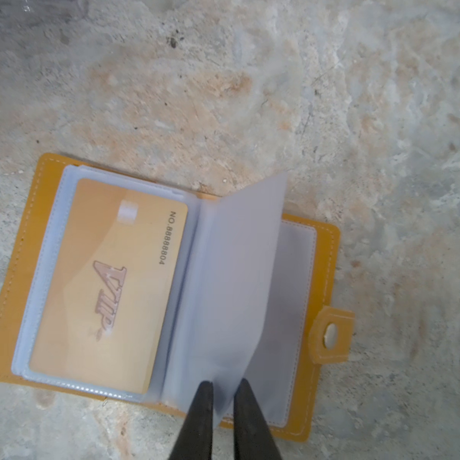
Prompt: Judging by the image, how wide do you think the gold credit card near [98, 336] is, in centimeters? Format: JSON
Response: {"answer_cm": 5.5}

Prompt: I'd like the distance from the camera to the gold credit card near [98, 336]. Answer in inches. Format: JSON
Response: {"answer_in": 4.7}

